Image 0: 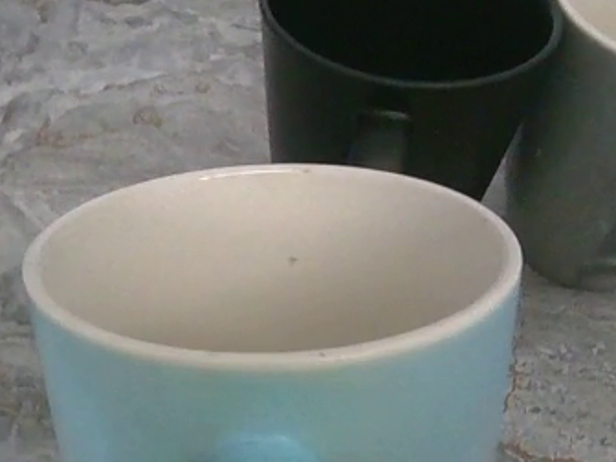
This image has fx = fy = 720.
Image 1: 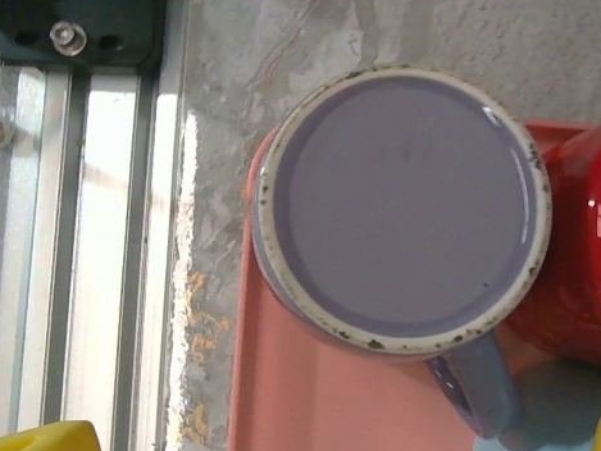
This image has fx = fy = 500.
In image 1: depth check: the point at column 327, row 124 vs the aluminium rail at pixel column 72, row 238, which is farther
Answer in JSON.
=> {"value": "aluminium rail at pixel column 72, row 238"}
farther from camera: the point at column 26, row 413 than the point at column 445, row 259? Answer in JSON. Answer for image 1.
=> {"value": true}
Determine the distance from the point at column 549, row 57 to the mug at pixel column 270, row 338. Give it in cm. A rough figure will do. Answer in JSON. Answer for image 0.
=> {"value_cm": 11}
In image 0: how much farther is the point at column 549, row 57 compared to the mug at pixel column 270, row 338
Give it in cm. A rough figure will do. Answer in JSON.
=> {"value_cm": 4}
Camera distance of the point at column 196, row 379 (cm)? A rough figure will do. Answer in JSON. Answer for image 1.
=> {"value_cm": 21}
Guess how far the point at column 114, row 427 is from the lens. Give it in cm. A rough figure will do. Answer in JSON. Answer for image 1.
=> {"value_cm": 21}
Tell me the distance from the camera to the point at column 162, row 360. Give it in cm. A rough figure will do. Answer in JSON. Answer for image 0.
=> {"value_cm": 9}
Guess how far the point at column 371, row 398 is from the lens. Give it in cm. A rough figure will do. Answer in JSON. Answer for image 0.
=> {"value_cm": 10}
